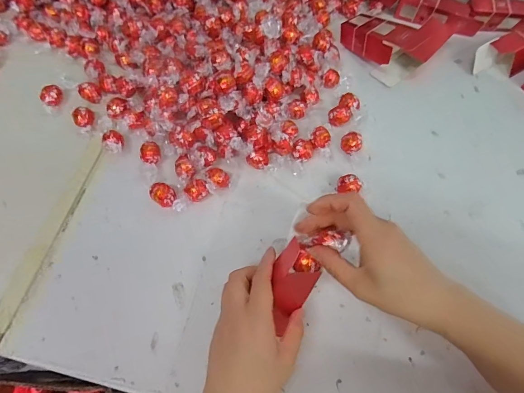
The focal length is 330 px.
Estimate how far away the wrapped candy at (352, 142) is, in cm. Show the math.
Endpoints: (351, 131), (351, 154)
Real size ≈ 3.2 cm
Size in the image = 154 − 131 = 23 px
Distance from the camera = focal length × real size / size in the image = 330 × 3.2 / 23 = 45.9 cm
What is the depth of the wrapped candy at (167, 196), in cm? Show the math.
Endpoints: (151, 185), (182, 209)
Real size ≈ 5.1 cm
Size in the image = √((182 − 151)² + (209 − 185)²) = 39 px
Distance from the camera = focal length × real size / size in the image = 330 × 5.1 / 39 = 43.2 cm
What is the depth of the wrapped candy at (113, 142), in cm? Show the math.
Endpoints: (101, 141), (124, 141)
Real size ≈ 3.2 cm
Size in the image = 124 − 101 = 23 px
Distance from the camera = focal length × real size / size in the image = 330 × 3.2 / 23 = 45.9 cm
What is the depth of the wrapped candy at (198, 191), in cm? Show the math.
Endpoints: (187, 196), (207, 181)
Real size ≈ 3.2 cm
Size in the image = √((207 − 187)² + (196 − 181)²) = 25 px
Distance from the camera = focal length × real size / size in the image = 330 × 3.2 / 25 = 42.2 cm
